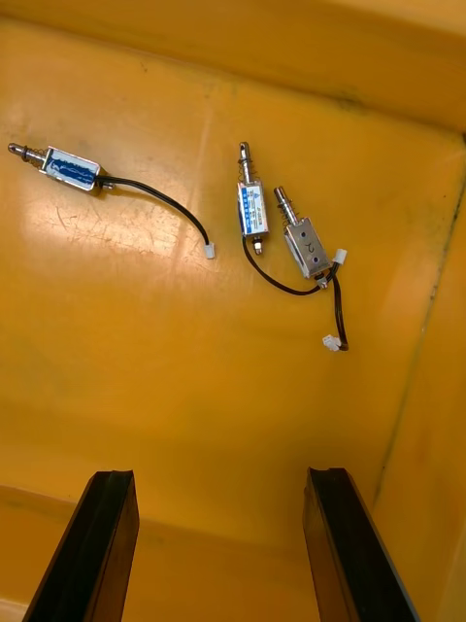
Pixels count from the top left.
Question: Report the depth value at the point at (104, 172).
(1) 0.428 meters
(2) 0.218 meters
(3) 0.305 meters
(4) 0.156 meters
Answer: 2

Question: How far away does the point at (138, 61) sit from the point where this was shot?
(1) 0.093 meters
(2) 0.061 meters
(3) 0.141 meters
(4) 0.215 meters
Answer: 4

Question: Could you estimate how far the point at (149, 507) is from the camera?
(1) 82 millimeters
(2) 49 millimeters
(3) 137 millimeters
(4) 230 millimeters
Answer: 4

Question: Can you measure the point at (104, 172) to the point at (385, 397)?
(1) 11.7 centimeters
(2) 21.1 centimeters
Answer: 2

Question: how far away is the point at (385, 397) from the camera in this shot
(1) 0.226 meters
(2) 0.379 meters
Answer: 1

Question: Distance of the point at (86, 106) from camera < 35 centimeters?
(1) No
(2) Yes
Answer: 2

